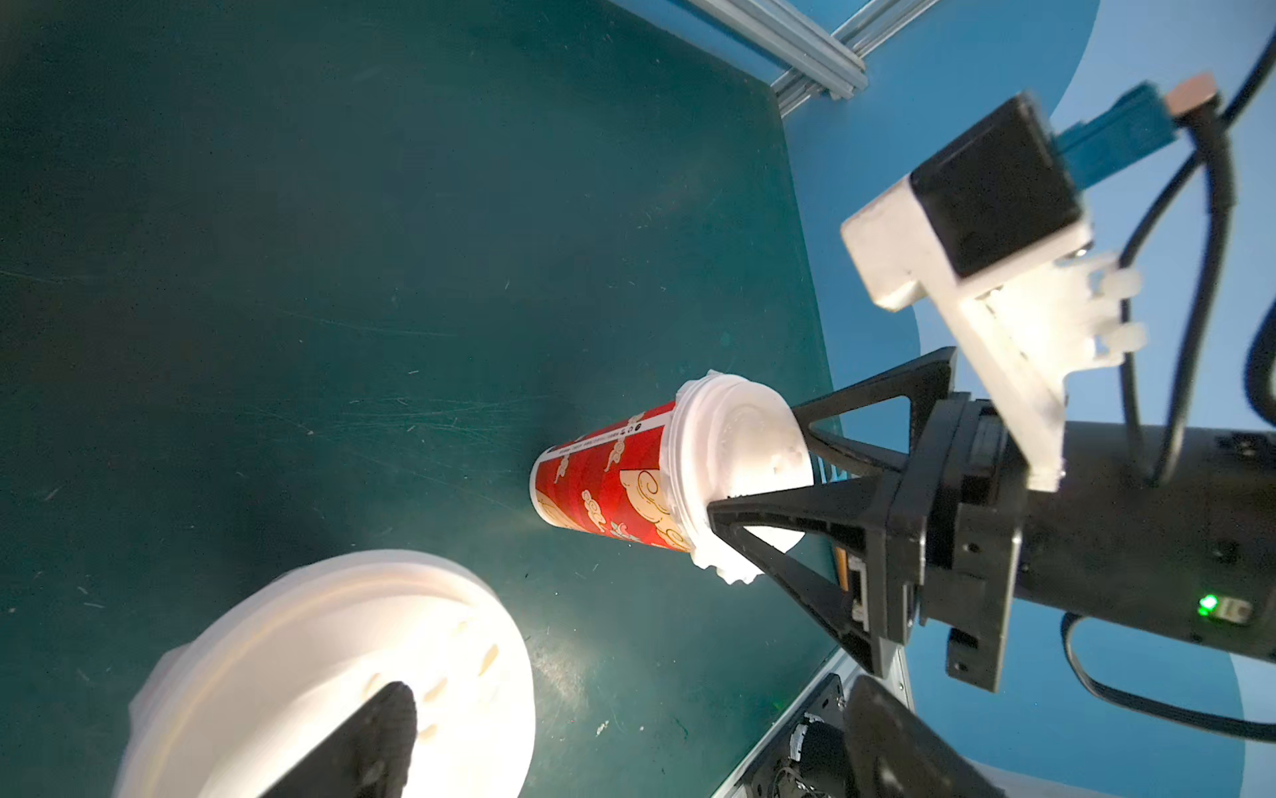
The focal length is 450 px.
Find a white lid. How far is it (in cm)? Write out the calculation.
Location: (733, 447)
Edges: (686, 537), (773, 390)
Size in pixels = √((773 - 686)² + (537 - 390)²) = 171 px
Real size ≈ 7.9 cm
Distance from the camera = focal length × real size / size in pixels = 450 × 7.9 / 171 = 20.8 cm
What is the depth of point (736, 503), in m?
0.177
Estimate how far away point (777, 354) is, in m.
0.554
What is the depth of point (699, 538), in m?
0.200
